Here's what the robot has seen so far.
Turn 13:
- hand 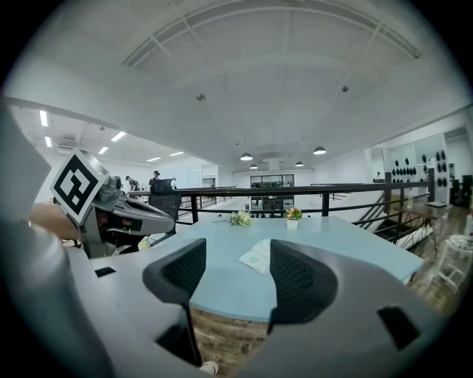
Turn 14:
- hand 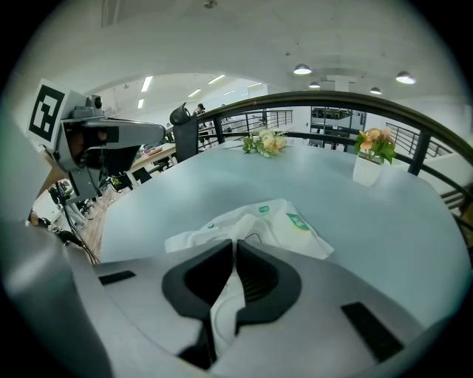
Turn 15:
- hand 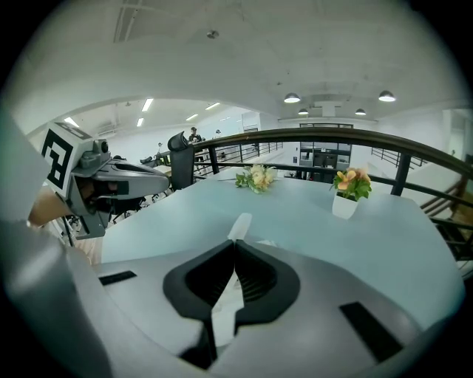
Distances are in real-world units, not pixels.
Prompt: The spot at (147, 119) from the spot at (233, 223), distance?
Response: 608 cm.

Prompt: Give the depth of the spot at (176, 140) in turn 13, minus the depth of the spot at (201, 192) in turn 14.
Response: 262 cm.

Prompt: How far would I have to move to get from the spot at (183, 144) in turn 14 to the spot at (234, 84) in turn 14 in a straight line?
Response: 529 cm.

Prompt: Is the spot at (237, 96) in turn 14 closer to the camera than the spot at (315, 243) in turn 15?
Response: Nope.

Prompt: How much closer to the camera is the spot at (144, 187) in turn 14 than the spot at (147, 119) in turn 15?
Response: 332 cm.

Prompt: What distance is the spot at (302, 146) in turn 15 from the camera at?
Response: 584 cm.

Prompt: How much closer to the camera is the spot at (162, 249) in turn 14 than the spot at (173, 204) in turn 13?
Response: 92 cm.

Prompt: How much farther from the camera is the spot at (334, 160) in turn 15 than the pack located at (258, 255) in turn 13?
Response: 449 cm.

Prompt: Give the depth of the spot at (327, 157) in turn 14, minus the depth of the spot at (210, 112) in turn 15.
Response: -485 cm.

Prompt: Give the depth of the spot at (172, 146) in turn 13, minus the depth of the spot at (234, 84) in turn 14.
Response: -121 cm.

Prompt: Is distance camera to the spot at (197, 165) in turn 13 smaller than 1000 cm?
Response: Yep.

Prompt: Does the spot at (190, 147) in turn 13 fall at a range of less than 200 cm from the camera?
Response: Nope.

